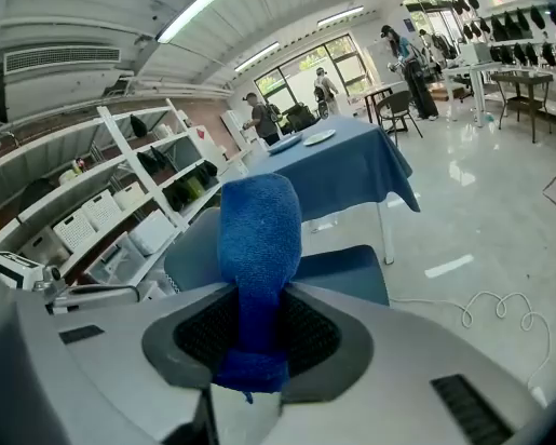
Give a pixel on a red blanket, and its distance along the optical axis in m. Not in the image
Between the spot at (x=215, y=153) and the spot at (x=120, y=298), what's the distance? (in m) 2.67 m
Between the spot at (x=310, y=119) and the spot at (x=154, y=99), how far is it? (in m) 3.51 m
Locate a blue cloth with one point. (x=259, y=239)
